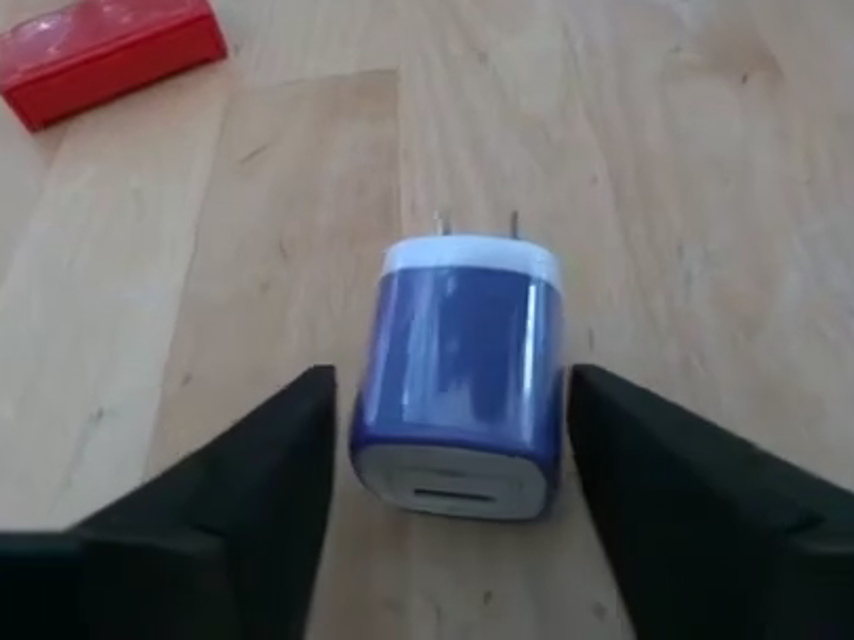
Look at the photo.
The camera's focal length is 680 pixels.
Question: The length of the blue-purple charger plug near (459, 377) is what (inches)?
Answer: 1.6 inches end to end.

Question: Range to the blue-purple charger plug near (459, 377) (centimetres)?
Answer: I'd estimate 9.0 centimetres.

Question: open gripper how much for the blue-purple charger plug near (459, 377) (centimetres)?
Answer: Just about 2.7 centimetres.

